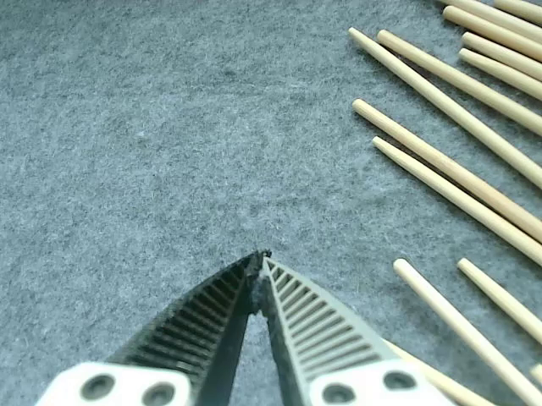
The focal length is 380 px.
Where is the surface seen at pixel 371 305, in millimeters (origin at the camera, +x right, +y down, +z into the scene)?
(38, 40, 145)

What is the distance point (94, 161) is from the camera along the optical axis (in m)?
0.22

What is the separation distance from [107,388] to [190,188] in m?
0.12

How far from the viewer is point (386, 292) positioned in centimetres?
14.5

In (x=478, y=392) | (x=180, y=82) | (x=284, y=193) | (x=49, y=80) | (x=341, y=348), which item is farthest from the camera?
(x=49, y=80)

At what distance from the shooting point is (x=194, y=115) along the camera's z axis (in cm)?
20.3

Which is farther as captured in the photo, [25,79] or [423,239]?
[25,79]

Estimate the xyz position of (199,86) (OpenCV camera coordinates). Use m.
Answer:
(-0.039, -0.063, 0.208)

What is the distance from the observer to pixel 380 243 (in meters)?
0.15

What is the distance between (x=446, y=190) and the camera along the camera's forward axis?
146mm

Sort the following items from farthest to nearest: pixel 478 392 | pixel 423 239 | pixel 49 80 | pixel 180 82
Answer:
pixel 49 80 → pixel 180 82 → pixel 423 239 → pixel 478 392

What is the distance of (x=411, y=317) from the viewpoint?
0.459ft

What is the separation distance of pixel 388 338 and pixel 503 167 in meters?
0.08

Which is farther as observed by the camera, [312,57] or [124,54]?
[124,54]

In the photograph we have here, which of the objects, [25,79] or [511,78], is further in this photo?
[25,79]

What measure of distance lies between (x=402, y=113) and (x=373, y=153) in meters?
0.02

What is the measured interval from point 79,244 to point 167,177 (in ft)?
0.19

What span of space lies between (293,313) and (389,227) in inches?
2.74

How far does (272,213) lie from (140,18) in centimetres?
16.4

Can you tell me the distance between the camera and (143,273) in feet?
0.60

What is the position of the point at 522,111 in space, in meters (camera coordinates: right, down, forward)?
(0.096, -0.034, 0.145)

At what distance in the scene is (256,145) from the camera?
18.5 centimetres

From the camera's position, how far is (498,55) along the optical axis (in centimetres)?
15.7
